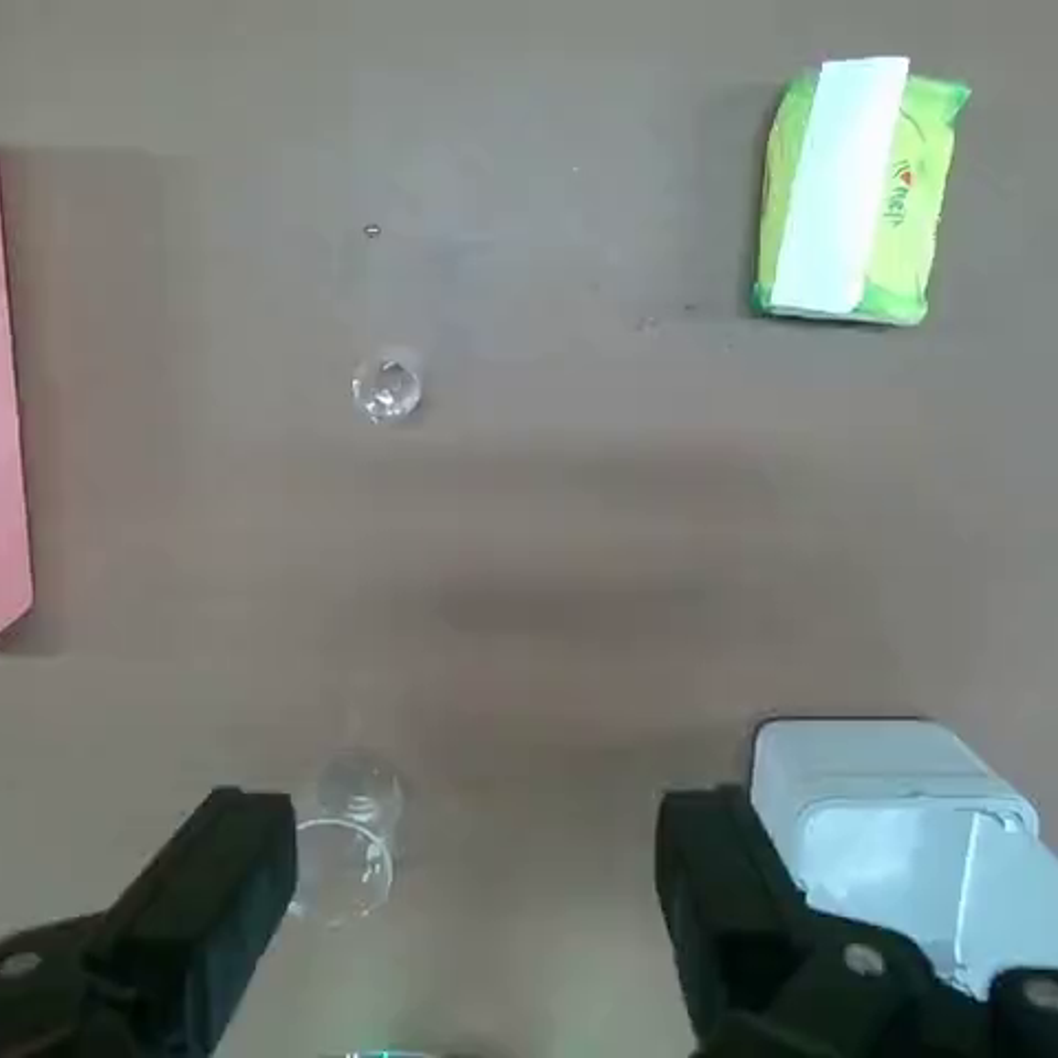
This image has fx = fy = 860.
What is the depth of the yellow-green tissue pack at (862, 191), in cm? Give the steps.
Physical size ≈ 9.8 cm
Edge pixels: (766, 172), (939, 206)
Size in the image = √((939 - 766)² + (206 - 172)²) = 176 px
Distance = focal length · physical size / size in the image = 860 · 9.8 / 176 = 47.9 cm
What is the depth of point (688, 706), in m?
0.612
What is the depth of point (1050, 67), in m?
0.507
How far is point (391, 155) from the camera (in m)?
0.519
